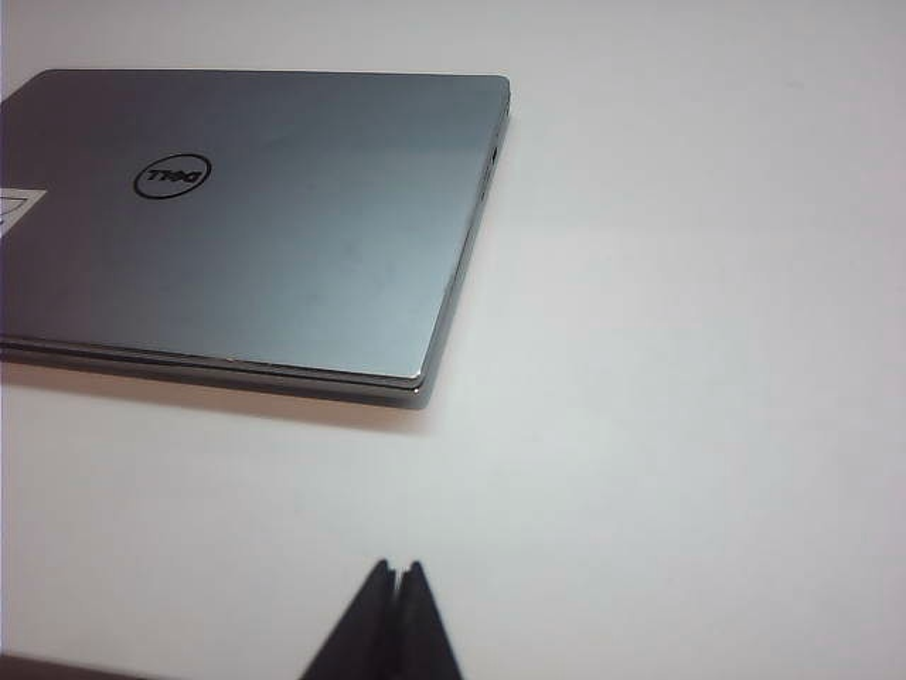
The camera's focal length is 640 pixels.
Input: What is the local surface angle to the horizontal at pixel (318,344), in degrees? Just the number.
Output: 1
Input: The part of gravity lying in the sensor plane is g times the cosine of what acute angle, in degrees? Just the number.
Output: 48
